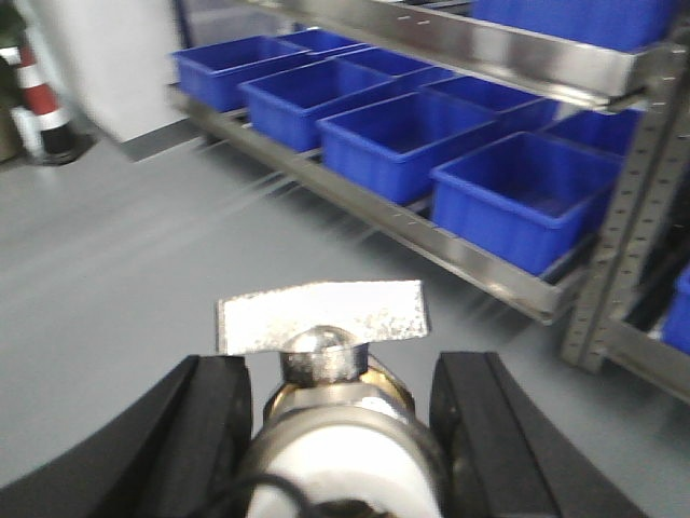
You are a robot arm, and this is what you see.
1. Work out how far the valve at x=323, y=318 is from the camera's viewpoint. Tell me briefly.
Estimated at 0.12 m.
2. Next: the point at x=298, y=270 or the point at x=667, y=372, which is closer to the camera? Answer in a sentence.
Pretty sure it's the point at x=667, y=372.
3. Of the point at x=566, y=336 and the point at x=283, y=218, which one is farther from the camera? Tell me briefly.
The point at x=283, y=218.
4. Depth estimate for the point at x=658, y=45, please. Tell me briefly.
Approximately 0.86 m.
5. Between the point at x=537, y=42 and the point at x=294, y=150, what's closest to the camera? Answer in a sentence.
The point at x=537, y=42 is nearer.
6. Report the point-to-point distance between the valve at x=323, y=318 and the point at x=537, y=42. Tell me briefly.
0.95 m
